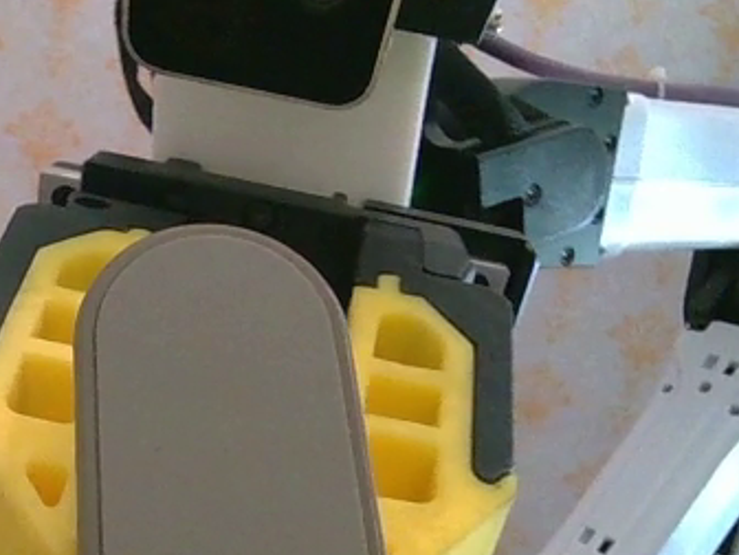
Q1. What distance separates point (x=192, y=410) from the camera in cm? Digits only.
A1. 7.8

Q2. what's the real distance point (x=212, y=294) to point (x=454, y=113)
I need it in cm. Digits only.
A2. 19.5

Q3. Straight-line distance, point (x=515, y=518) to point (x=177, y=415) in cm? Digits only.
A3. 68.2

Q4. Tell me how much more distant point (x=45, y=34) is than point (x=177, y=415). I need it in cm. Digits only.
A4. 56.9

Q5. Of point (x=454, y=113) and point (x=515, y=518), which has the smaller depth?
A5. point (x=454, y=113)

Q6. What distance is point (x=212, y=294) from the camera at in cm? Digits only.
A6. 8.3

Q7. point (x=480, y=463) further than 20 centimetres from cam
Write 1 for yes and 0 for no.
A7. 0

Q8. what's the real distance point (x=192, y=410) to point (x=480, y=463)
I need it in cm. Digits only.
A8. 5.3

